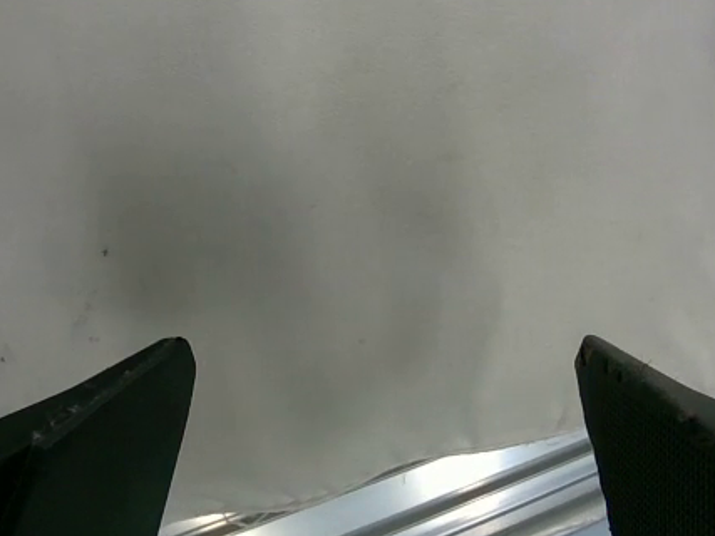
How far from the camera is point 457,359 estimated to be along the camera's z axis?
206mm

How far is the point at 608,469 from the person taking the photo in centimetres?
12.6

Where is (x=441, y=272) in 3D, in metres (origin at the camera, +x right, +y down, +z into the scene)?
(0.026, 0.001, 0.203)

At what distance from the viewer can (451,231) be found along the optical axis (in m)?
0.20

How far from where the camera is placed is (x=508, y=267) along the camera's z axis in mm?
203

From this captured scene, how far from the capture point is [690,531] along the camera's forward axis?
92 millimetres

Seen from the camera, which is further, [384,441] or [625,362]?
[384,441]

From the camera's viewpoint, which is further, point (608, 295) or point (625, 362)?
point (608, 295)

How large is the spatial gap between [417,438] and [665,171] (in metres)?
0.12

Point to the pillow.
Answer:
(332, 119)

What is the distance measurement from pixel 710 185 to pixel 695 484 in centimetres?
15.6

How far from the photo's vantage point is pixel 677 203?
0.21 meters

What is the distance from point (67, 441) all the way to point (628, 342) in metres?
0.18

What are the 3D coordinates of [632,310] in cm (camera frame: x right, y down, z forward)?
(8.9, 1.4, 21.0)

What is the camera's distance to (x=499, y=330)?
204 millimetres

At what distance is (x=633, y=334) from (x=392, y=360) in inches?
3.19

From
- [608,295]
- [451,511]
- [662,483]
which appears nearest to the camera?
[662,483]

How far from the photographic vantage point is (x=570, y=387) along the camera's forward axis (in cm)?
21.6
